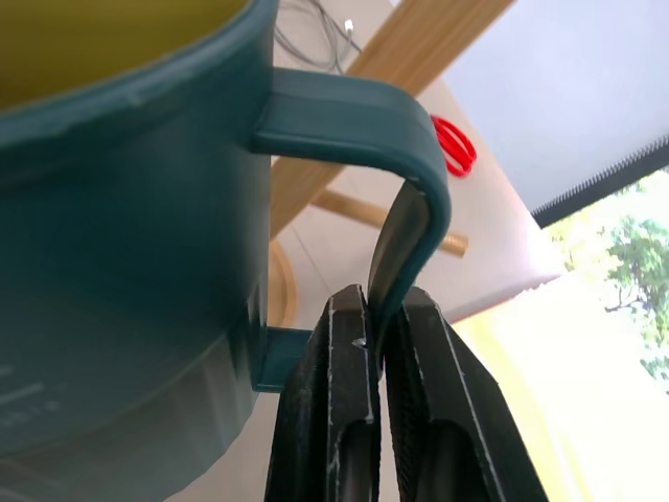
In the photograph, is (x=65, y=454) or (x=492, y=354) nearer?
(x=65, y=454)

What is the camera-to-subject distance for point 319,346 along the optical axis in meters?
0.070

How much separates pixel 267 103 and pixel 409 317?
43 millimetres

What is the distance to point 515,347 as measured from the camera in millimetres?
365

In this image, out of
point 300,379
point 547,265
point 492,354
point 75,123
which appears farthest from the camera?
point 547,265

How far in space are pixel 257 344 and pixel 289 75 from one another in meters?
0.059

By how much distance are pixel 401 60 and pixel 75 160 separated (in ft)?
0.350

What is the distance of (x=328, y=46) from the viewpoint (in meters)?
0.468

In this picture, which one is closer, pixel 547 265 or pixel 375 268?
pixel 375 268

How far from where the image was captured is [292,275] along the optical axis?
0.947 ft

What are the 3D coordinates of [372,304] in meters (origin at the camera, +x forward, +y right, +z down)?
(0.079, 0.008, 0.010)

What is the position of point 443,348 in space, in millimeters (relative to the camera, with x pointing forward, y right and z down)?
(68, 19, 16)

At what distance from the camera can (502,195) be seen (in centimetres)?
54.4

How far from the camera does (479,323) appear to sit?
0.356 metres

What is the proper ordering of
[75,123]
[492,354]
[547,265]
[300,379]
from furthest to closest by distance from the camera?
[547,265], [492,354], [300,379], [75,123]

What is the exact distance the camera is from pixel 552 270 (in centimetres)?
50.4

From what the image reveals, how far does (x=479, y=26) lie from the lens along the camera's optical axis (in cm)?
11.7

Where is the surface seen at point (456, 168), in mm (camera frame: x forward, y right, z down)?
(490, 151, -97)

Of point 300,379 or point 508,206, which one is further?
point 508,206

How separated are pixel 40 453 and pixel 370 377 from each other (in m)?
0.058

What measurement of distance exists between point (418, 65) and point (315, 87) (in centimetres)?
7.4

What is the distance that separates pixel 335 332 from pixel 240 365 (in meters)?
0.030

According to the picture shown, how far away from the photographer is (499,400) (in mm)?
63
